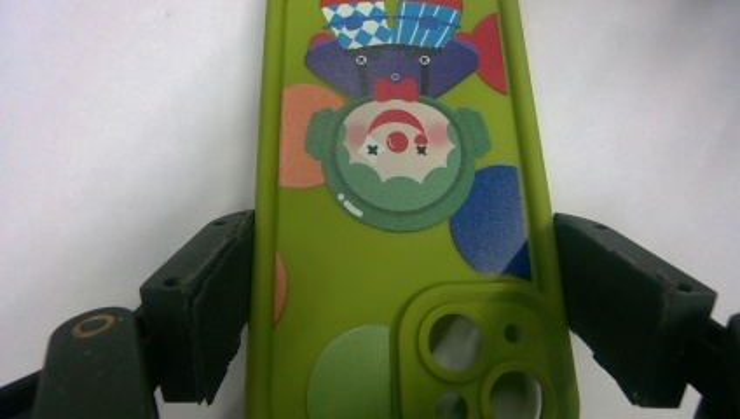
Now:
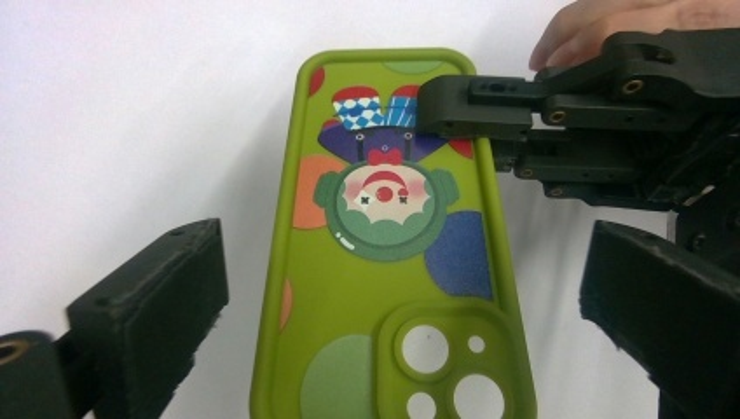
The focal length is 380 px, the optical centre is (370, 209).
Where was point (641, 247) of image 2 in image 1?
on the gripper
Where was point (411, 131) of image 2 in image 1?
moved
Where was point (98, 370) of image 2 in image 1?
on the gripper
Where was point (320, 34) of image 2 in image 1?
out of view
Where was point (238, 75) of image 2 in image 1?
out of view
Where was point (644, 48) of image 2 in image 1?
moved
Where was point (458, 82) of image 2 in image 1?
moved
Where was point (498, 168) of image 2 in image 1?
moved
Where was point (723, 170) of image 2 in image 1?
moved
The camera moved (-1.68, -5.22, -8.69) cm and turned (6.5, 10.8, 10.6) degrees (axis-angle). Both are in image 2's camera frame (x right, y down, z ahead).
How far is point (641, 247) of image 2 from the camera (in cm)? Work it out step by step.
Match in image 1: it moves with the camera, so can't triangulate
Depth ≈ 7.3 cm
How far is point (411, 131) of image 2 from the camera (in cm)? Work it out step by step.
Match in image 1: it moved, so can't triangulate
Depth ≈ 14.3 cm
